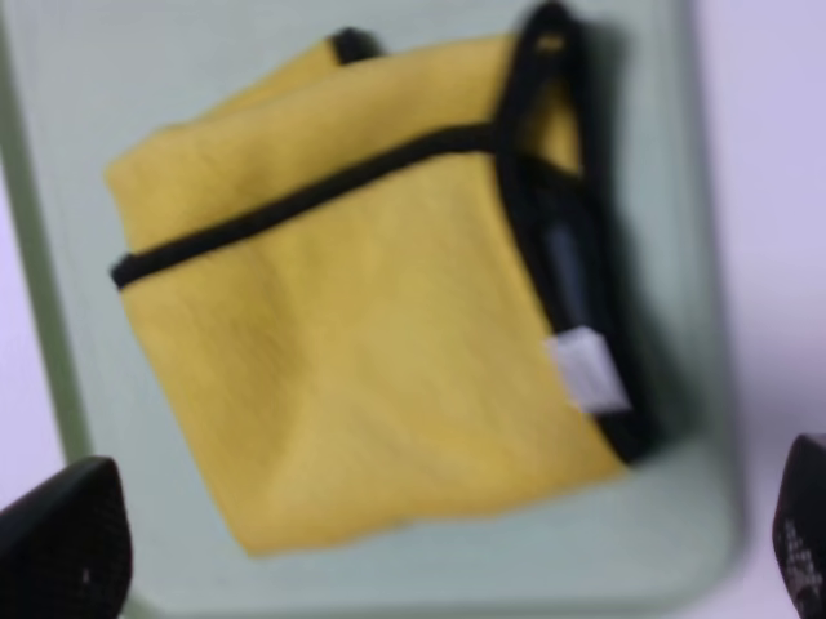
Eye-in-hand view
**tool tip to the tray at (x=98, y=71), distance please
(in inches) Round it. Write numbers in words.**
ten inches

